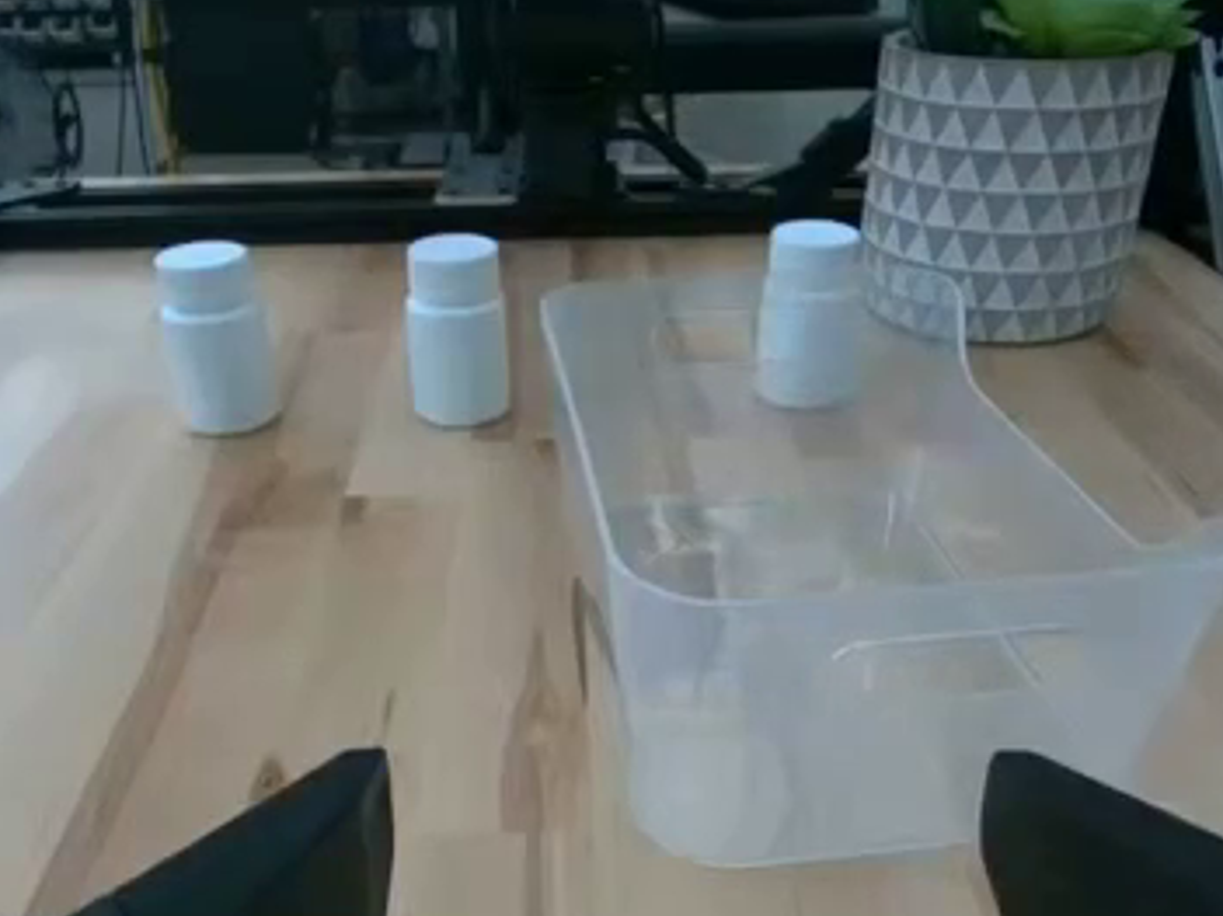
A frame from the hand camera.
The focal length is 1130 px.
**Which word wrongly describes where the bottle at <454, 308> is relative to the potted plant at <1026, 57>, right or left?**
right

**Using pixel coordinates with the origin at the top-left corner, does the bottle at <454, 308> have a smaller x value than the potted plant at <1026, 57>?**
yes

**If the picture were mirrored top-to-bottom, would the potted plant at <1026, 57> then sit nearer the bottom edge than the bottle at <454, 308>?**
yes

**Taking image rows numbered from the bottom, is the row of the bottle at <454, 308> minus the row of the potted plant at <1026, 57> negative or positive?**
negative

